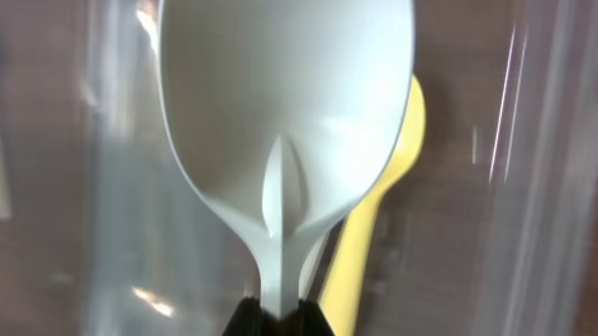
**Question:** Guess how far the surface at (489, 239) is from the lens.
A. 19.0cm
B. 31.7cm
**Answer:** A

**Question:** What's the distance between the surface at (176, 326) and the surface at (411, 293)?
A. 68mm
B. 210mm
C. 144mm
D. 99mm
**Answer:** C

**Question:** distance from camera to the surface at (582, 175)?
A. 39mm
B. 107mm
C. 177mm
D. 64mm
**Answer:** C

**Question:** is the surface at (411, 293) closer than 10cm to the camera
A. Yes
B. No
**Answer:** B

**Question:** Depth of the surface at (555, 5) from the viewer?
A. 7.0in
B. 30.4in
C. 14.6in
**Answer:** A

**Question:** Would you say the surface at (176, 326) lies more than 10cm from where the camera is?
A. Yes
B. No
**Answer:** A

